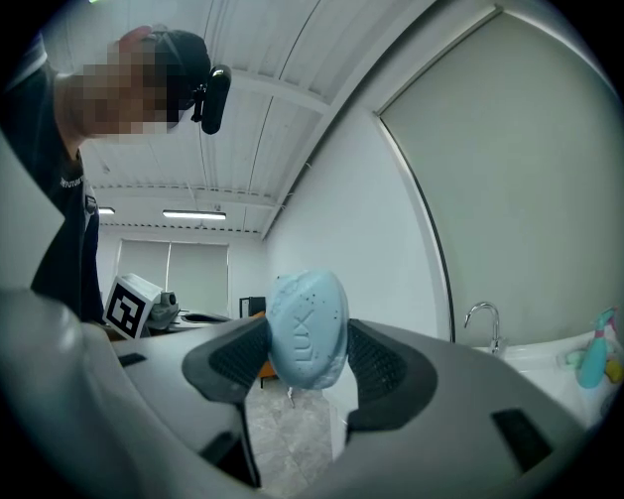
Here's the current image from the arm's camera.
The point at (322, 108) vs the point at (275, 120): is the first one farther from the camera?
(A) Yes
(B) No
(B)
